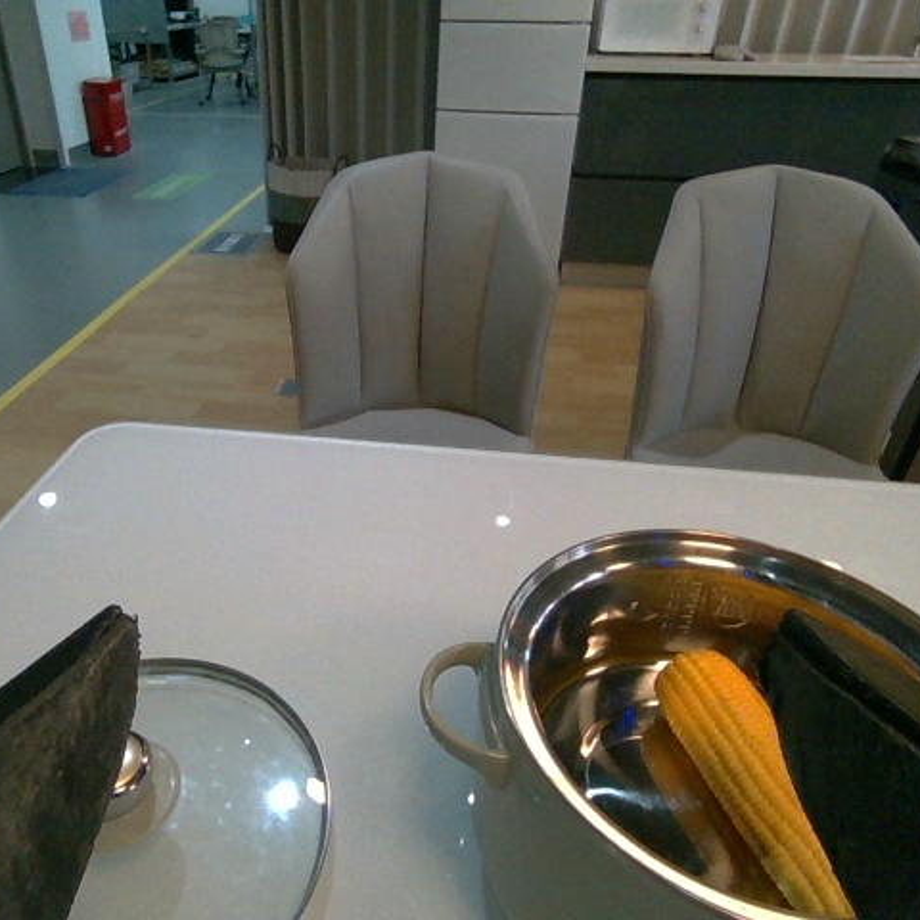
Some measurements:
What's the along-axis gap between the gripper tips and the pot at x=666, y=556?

0.288 m

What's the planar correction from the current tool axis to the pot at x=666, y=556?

right 0.164 m, down 0.200 m

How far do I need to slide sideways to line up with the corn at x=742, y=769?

right 0.182 m

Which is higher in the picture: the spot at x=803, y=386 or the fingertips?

the spot at x=803, y=386

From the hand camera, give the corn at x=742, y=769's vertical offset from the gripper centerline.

down 0.261 m

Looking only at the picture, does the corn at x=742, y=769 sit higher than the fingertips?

no

